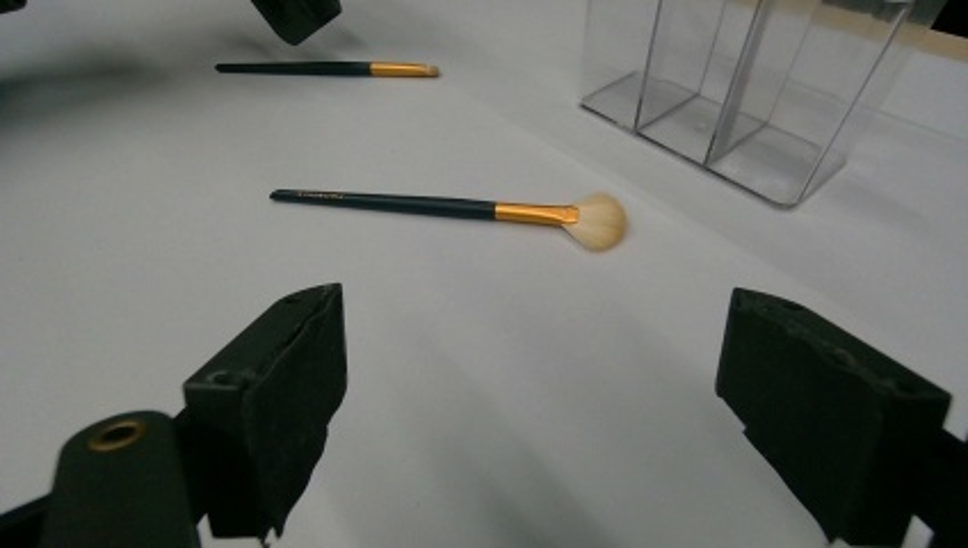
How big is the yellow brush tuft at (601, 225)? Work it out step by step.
Physical size ≈ 2.4 cm
Opposite edges: (578, 203), (617, 241)
Size in pixels = √((617 − 578)² + (241 − 203)²) = 54 px
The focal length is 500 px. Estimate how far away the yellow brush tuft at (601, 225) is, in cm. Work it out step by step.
Depth = focal length × physical size ÷ size in pixels = 500 × 2.4 ÷ 54 = 22.2 cm
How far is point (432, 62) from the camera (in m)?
0.325
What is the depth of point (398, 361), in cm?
17.4
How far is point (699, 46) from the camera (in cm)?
20.6
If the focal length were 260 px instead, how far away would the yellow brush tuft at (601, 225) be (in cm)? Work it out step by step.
Depth = focal length × physical size ÷ size in pixels = 260 × 2.4 ÷ 54 = 11.6 cm
